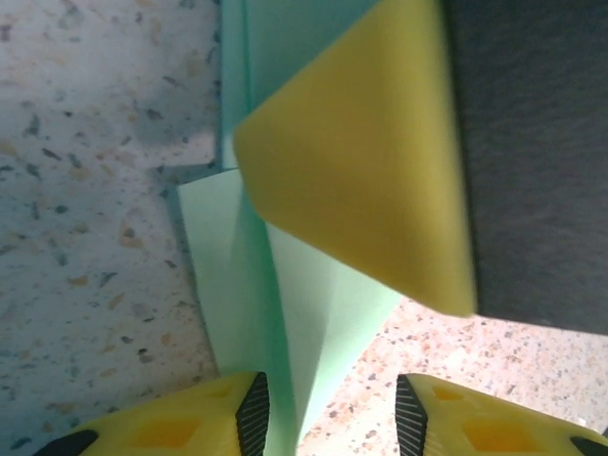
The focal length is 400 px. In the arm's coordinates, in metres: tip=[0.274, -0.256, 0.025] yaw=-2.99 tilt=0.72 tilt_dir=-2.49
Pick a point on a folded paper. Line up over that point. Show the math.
Folded paper: pixel (255, 276)
Spot straight below the gripper: (299, 368)
Offset right in the picture ≈ -0.011 m
Offset up in the picture ≈ 0.026 m
Picture right, in the arm's axes = (cos(yaw), sin(yaw)) = (cos(-2.99), sin(-2.99)) = (-0.989, -0.151)
Picture up, in the arm's axes = (-sin(yaw), cos(yaw)) = (0.151, -0.989)
Move = offset right * picture right + offset up * picture up = -0.011 * (-0.989, -0.151) + 0.026 * (0.151, -0.989) = (0.015, -0.024) m
New position = tip + move = (0.274, -0.256) + (0.015, -0.024) = (0.289, -0.280) m
Distance to move = sqrt(0.015^2 + (-0.024)^2) = 0.028 m
Lined up before the move (within 0.02 m)? 0.028 >= 0.02, so no
